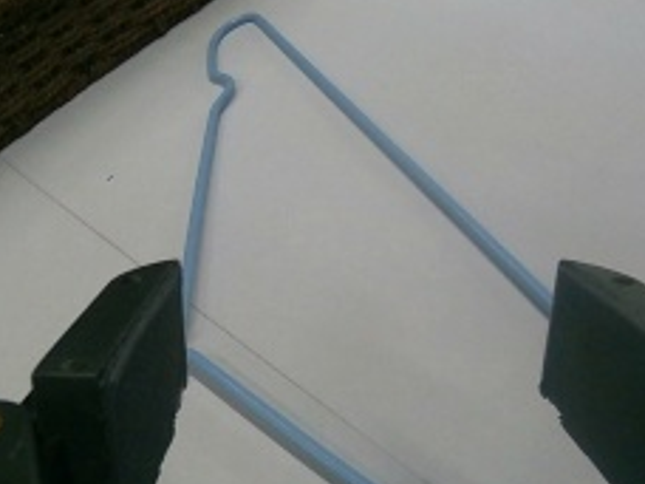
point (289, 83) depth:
11.6 inches
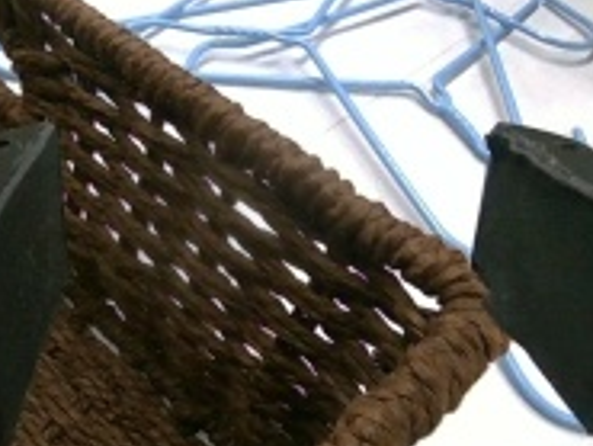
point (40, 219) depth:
3.8 inches
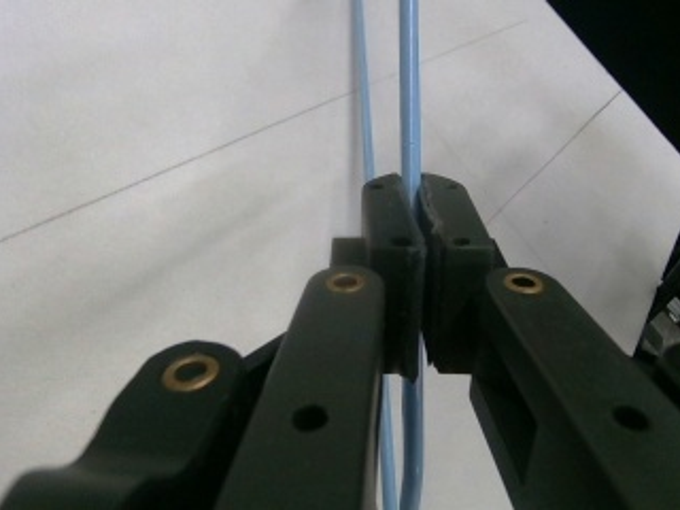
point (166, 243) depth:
6.1 inches
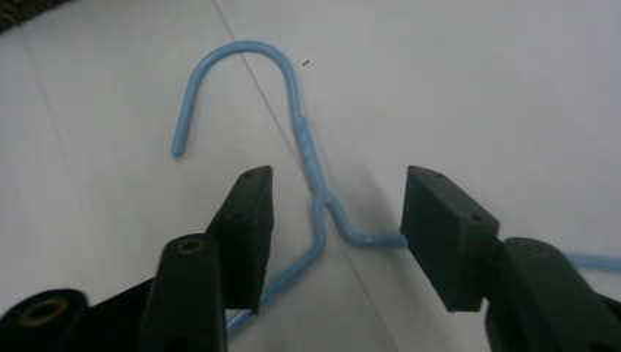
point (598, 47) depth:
5.2 inches
